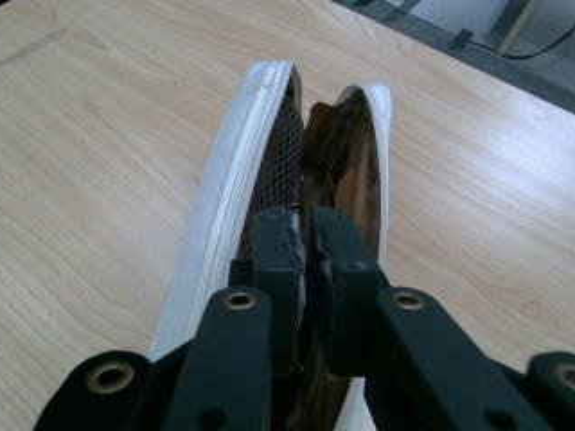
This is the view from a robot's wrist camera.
> How far away does the spot at column 371, row 325 sit from the point where this was shot? A rough figure will do.
8 centimeters.
> Range to the spot at column 372, row 157? A rough figure will do.
16 centimeters.
> Could you work out the distance between the spot at column 288, row 119 and the spot at column 313, row 131? A rough figure will do.
5 centimeters.
> distance camera the spot at column 250, row 320
A rough figure will do.
6 centimeters.
> Please report the distance between the lens and the spot at column 185, row 131. A rough figure will do.
29 centimeters.
